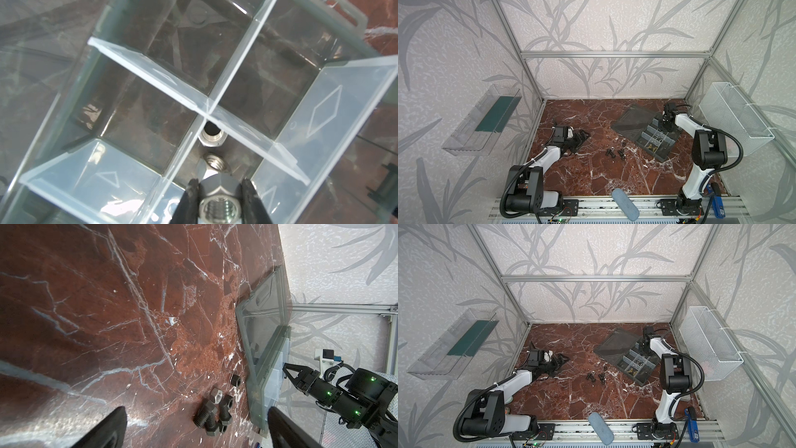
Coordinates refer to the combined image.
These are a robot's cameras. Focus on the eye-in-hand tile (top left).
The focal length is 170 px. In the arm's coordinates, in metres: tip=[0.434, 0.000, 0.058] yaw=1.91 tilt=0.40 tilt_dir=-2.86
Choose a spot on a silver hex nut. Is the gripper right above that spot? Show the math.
Silver hex nut: at (219, 209)
Where the gripper would land: (216, 187)
Offset right in the image ~ 0.001 m
Offset up in the image ~ -0.010 m
Image right, in the arm's axes = (cos(yaw), sin(yaw)) = (cos(1.91), sin(1.91)) = (-0.333, 0.943)
Image up, in the arm's axes = (-sin(yaw), cos(yaw)) = (-0.943, -0.333)
Move = offset right * image right + offset up * image up = 0.001 * (-0.333, 0.943) + (-0.010) * (-0.943, -0.333) = (0.009, 0.004) m
Target = tip + move = (0.434, 0.000) + (0.009, 0.004) = (0.443, 0.004) m
Distance to move = sqrt(0.009**2 + 0.004**2) = 0.010 m
Lined up (within 0.02 m)? 0.010 < 0.02, so yes
